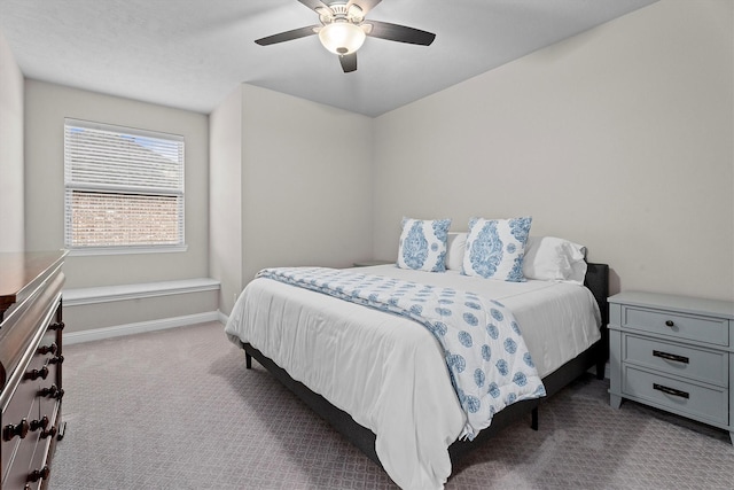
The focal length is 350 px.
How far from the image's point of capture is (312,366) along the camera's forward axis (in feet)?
5.99

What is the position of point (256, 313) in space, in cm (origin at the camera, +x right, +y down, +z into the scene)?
(-77, 48, 244)

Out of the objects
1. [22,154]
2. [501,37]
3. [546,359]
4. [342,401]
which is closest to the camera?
[342,401]

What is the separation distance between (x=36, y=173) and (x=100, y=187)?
0.52m

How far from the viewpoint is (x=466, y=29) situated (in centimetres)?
264

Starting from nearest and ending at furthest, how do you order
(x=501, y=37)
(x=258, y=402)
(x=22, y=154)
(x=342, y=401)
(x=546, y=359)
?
(x=342, y=401)
(x=546, y=359)
(x=258, y=402)
(x=501, y=37)
(x=22, y=154)

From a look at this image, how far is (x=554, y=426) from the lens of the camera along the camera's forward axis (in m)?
1.97

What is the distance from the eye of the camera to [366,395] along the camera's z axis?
1.47m

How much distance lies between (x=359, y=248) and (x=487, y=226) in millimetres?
2154

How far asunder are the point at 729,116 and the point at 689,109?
0.66ft

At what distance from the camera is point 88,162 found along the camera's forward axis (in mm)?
3797

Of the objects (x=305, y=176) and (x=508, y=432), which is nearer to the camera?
(x=508, y=432)

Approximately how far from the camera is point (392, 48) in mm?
2951

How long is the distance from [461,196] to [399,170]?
1010mm

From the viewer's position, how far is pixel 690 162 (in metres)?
2.25

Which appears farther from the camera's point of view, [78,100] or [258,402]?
[78,100]

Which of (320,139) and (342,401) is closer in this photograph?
(342,401)

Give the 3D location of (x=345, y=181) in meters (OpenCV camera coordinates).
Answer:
(-0.27, -0.80, 4.47)

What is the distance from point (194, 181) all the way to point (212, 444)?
11.5ft

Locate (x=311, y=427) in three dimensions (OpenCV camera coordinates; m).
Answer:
(-0.31, 1.02, 1.97)

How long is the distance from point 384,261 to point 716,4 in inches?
134

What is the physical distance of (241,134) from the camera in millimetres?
3615

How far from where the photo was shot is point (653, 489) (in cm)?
149
